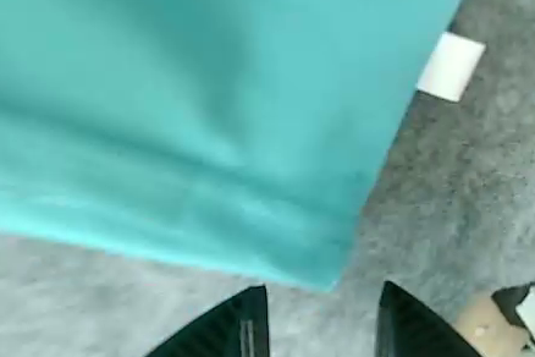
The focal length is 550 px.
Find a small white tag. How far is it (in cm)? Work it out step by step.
Position in the image: (452, 67)
Edges: (429, 57), (470, 77)
Size in the image = √((470 − 429)² + (77 − 57)²) = 46 px
Actual size ≈ 1.1 cm
Distance from the camera = focal length × actual size / size in the image = 550 × 1.1 / 46 = 13.2 cm
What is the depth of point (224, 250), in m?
0.15
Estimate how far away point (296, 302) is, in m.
0.16
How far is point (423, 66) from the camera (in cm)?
13.1
